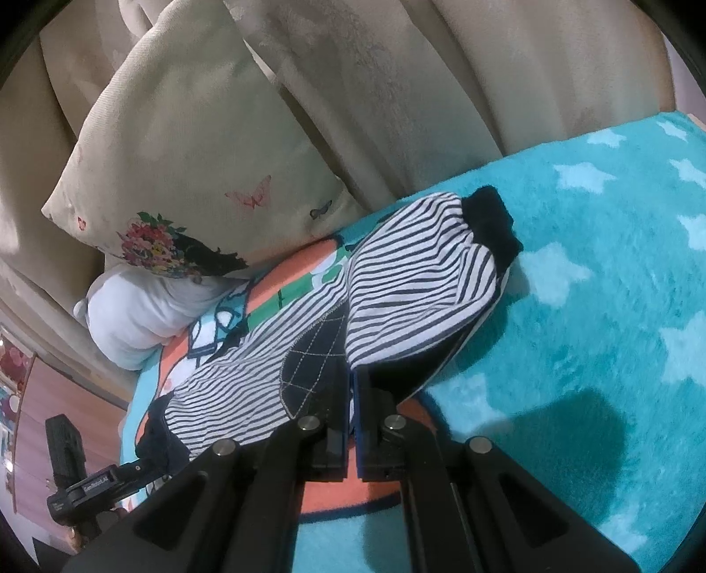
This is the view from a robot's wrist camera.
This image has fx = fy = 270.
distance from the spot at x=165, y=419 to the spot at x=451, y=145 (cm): 44.7
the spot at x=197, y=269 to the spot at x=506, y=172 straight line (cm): 35.0
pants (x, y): x=398, y=286
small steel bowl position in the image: Not in the image
